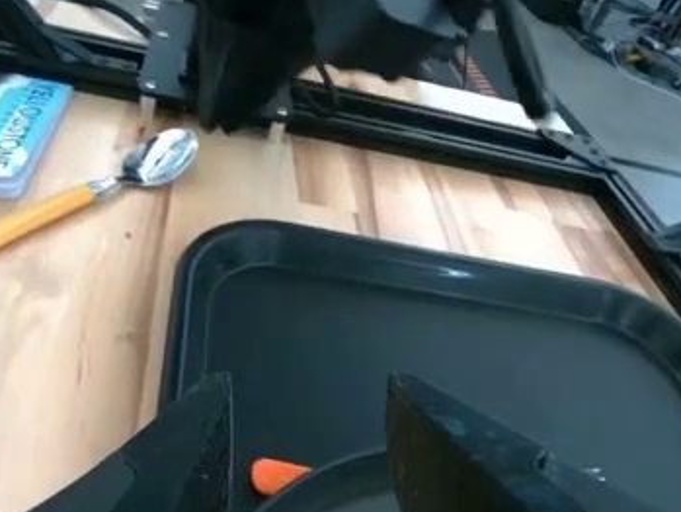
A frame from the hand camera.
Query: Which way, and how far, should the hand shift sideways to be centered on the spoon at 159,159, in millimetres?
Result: Left 78 mm.
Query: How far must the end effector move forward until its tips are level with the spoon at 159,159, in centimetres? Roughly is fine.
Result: 34 cm.
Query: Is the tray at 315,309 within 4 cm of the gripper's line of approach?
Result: Nope.
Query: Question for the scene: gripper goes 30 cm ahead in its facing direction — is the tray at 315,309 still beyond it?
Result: Nope.
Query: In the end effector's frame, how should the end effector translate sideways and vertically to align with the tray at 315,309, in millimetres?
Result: Right 24 mm / down 91 mm.
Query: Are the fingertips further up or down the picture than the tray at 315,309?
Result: Down.
